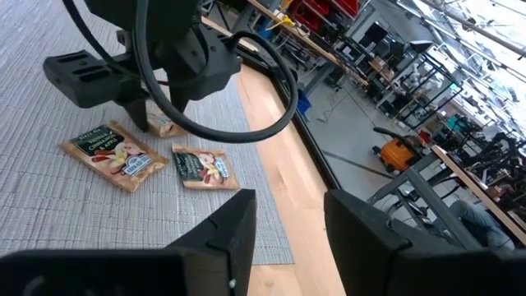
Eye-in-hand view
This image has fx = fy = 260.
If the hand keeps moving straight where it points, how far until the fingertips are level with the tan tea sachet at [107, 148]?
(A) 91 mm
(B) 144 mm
(B) 144 mm
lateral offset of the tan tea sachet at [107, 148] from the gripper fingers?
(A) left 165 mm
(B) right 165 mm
(A) left 165 mm
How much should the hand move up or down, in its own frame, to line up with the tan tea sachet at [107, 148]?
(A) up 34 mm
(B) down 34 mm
(B) down 34 mm
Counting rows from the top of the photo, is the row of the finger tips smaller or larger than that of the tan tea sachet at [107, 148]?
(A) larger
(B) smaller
(A) larger
